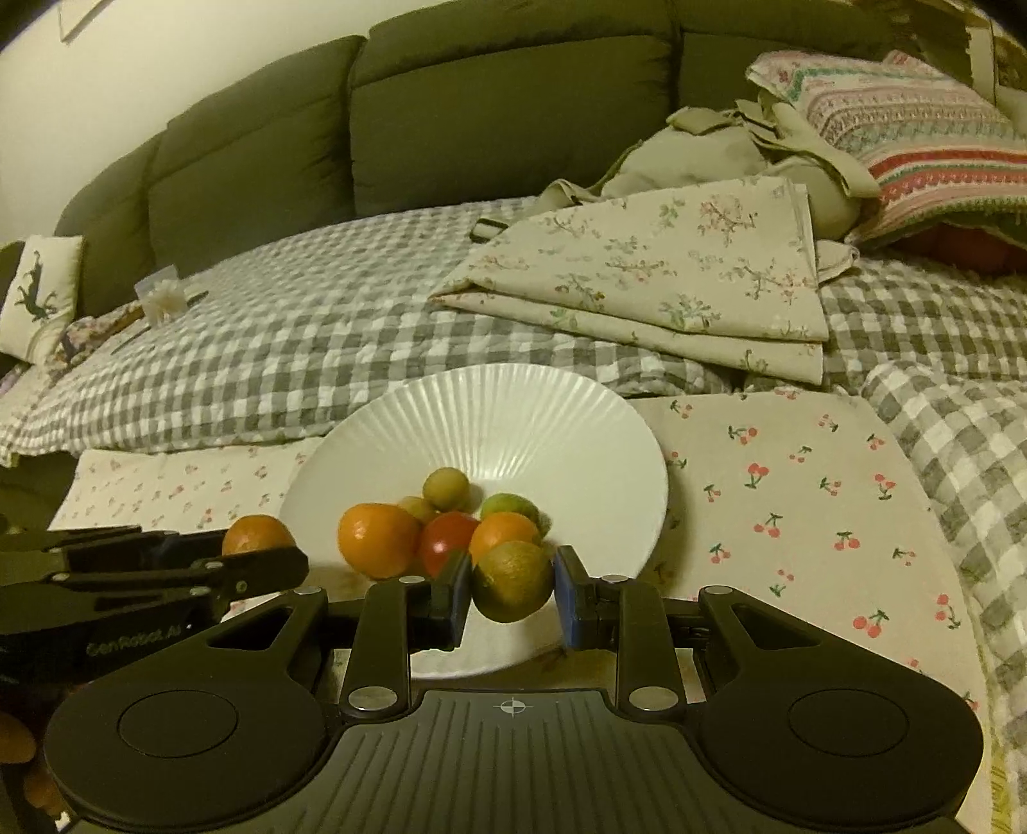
Prompt: Is the yellow-green fruit at column 447, row 487 under 1 centimetre across? Answer yes or no.
Response: No

Prompt: Is the green fruit at column 511, row 580 closer to the camera or farther from it than the yellow-green fruit at column 447, row 487?
Response: closer

Prompt: what move in the camera's directions, left/right, up/down and forward/back, gets the yellow-green fruit at column 447, row 487 to where the white plate at column 547, row 435 is? Measure in cm.
Response: 5.8 to the right; 3.0 up; 2.0 forward

Prompt: Image-space vertical direction needed to move the white plate at column 547, row 435 onto the green fruit at column 511, row 580: up or down?
Response: down

